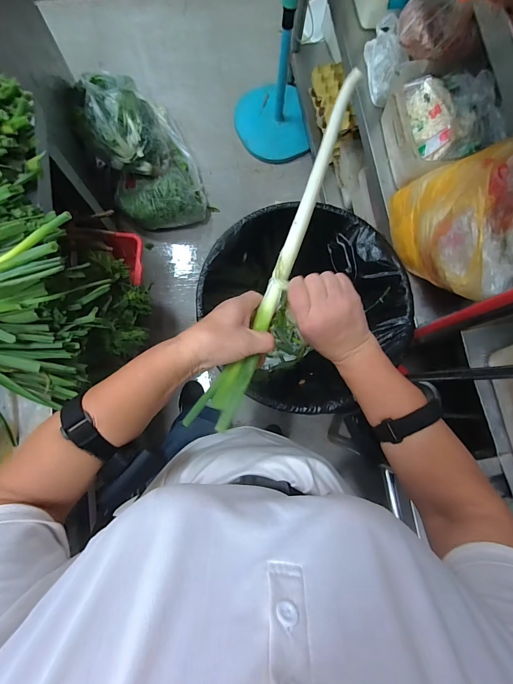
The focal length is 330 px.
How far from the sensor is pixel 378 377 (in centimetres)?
38.2

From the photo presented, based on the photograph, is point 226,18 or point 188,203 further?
point 226,18

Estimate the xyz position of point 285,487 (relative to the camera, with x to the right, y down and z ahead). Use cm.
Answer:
(3.2, 16.4, 36.7)

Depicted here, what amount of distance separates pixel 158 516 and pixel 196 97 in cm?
209.9

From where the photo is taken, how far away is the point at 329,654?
0.532 ft

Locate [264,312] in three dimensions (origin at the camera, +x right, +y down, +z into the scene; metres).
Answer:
(0.010, -0.035, 0.395)

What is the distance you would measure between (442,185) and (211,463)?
0.77 meters

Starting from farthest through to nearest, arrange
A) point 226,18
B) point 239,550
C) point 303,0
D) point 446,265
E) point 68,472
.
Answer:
point 226,18 → point 303,0 → point 446,265 → point 68,472 → point 239,550

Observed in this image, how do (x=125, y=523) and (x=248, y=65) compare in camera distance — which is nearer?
(x=125, y=523)

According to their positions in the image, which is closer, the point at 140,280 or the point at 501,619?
the point at 501,619

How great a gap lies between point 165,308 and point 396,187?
104.8cm

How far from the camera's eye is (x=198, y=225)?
1571 millimetres

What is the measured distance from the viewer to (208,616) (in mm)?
175

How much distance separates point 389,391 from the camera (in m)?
0.38

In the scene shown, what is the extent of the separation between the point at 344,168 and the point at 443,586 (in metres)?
1.39

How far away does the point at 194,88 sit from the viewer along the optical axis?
1732 millimetres

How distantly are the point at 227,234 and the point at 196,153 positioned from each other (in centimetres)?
130.3

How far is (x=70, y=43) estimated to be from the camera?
1.78 meters

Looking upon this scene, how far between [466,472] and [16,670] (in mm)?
370

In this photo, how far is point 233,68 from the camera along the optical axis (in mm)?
2016

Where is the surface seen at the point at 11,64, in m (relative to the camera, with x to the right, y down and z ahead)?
(-0.652, -0.739, 0.867)

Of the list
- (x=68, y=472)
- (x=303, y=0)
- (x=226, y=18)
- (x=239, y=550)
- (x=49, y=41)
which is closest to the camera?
(x=239, y=550)

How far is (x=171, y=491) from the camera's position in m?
0.24
